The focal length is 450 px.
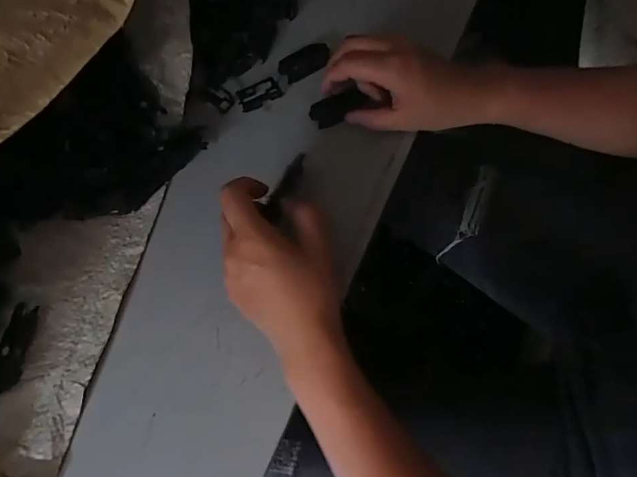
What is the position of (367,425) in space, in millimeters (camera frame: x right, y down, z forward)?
(30, 115, 276)

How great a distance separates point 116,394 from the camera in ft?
1.105

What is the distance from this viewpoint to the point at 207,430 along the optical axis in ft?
1.075

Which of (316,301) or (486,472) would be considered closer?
(316,301)

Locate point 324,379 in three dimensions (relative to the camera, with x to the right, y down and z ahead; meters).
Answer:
(0.003, 0.088, 0.279)

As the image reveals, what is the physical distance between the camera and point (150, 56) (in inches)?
15.48

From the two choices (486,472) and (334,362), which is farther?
(486,472)

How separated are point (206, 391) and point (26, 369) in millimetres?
144

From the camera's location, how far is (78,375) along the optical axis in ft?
1.126

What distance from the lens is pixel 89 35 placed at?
28.4cm

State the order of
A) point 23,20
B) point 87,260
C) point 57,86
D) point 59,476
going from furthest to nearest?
point 87,260
point 59,476
point 57,86
point 23,20

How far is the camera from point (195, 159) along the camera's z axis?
39.4 centimetres

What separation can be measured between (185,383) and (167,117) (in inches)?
8.98

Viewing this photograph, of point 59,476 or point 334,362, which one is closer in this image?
point 334,362

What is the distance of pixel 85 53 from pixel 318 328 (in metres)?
0.232

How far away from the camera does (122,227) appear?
0.385 metres

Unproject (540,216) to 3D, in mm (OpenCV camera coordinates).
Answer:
(227, -23, 461)

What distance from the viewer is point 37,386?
34.4 centimetres

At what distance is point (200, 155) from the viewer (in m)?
0.394

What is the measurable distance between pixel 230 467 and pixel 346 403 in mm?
109

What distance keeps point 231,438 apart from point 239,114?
27.6 centimetres

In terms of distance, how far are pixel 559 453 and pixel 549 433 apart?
0.018m

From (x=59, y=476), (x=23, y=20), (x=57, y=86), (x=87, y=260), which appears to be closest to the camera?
(x=23, y=20)
